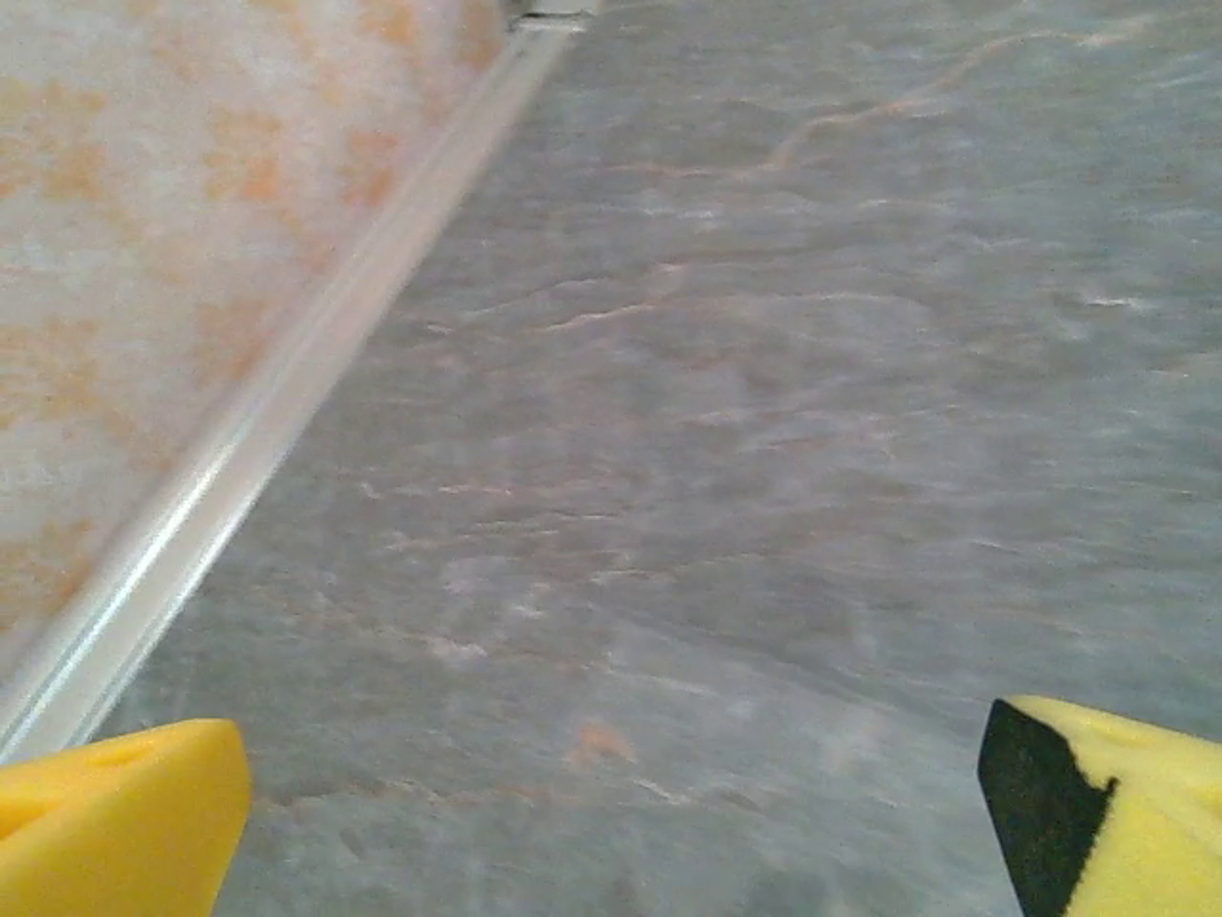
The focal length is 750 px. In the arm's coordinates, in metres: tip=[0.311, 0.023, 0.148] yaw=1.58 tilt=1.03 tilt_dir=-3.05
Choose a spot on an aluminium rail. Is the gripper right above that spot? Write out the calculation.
Aluminium rail: pixel (268, 430)
Spot straight below the gripper: (689, 854)
Error right in the picture ≈ -0.178 m
Error up in the picture ≈ 0.171 m
Picture right, in the arm's axes = (cos(yaw), sin(yaw)) = (cos(1.58), sin(1.58)) = (-0.009, 1.000)
Picture up, in the arm's axes = (-sin(yaw), cos(yaw)) = (-1.000, -0.009)
Move = error right · picture right + error up · picture up = -0.178 · (-0.009, 1.000) + 0.171 · (-1.000, -0.009) = (-0.169, -0.180) m
Goal = tip + move = (0.311, 0.023) + (-0.169, -0.180) = (0.142, -0.157) m
Distance to move = √((-0.169)² + (-0.180)²) = 0.247 m
Lined up (within 0.02 m)? 0.247 ≥ 0.02, so no
